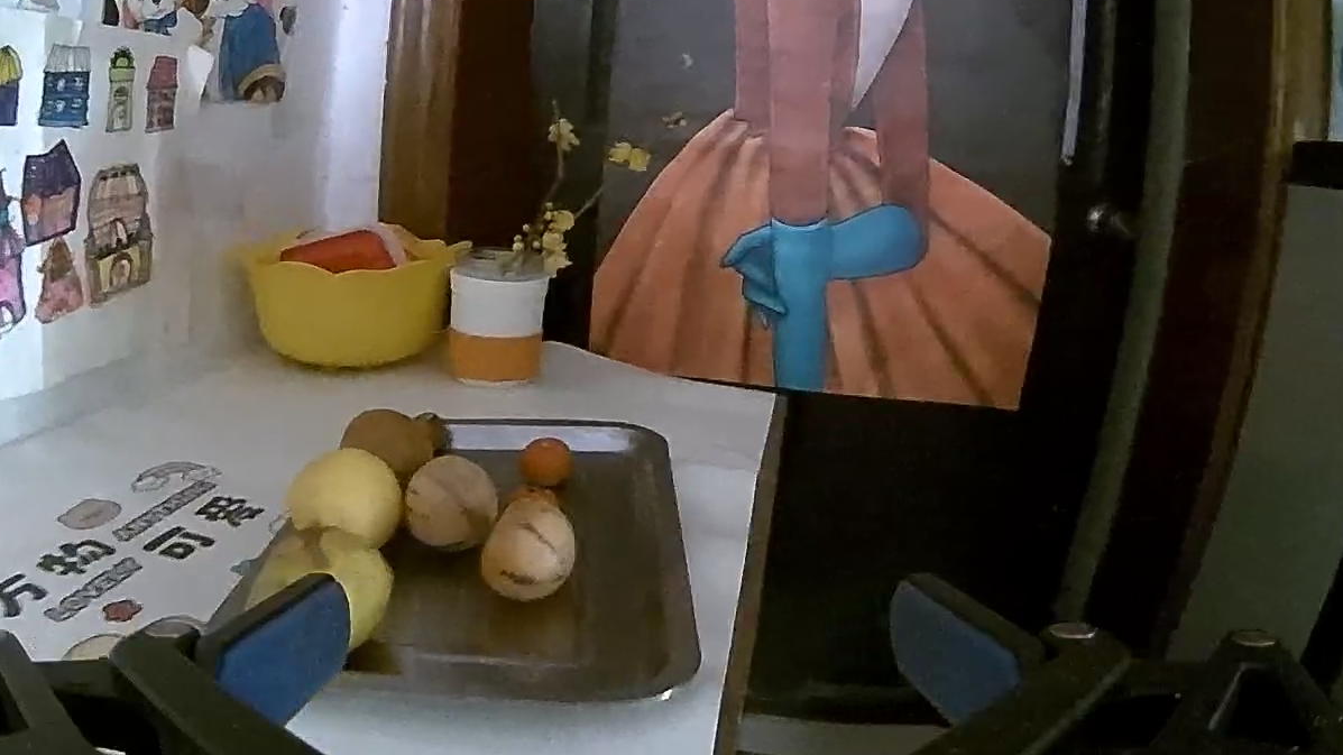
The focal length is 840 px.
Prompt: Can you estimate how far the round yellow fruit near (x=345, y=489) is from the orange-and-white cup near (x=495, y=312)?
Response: 31.4 cm

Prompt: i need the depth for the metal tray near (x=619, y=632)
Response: 35.8 cm

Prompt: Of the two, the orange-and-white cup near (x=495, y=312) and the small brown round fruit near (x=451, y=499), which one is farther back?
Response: the orange-and-white cup

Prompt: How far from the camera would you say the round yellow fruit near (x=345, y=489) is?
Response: 39.2 cm

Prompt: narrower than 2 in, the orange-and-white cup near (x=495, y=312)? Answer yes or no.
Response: no

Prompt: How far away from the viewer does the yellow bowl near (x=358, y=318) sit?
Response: 66.9 cm

